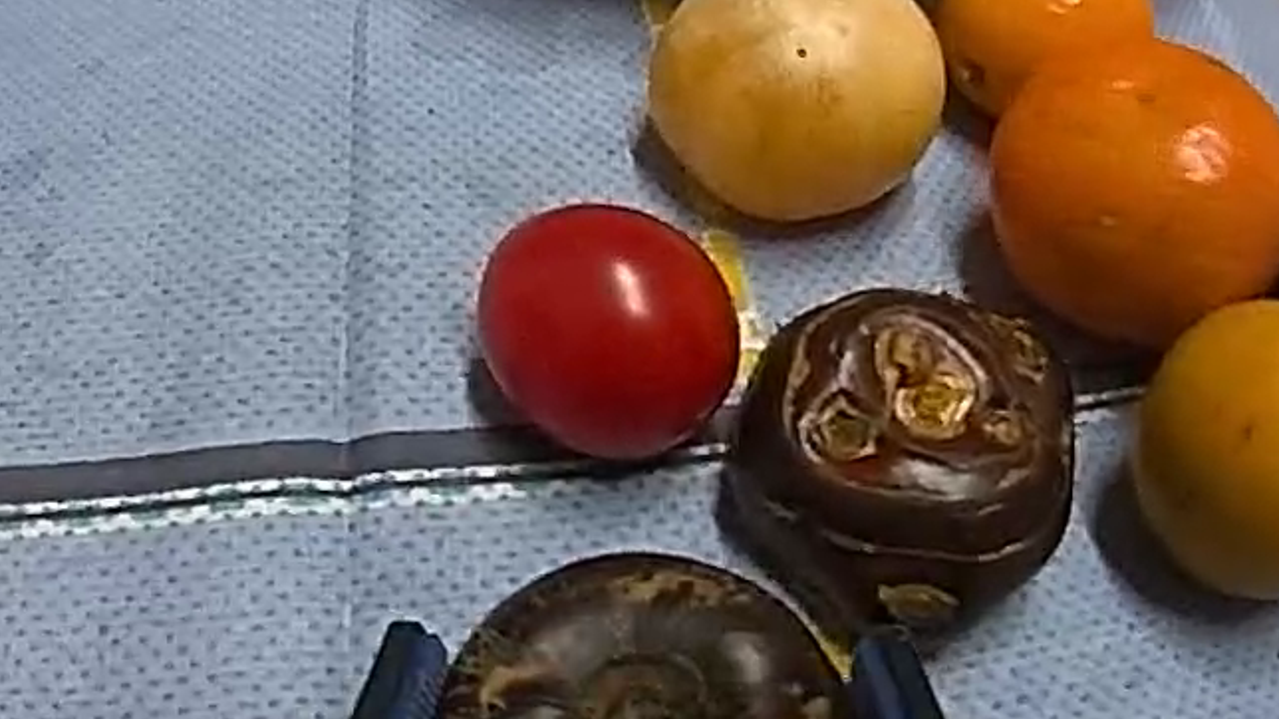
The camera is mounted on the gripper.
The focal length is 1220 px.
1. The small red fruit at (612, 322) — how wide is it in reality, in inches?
1.2
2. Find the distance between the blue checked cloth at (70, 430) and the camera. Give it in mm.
144
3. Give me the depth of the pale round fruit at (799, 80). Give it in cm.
16.0
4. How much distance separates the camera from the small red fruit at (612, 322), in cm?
13.5
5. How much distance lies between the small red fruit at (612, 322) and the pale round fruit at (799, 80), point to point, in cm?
4.8
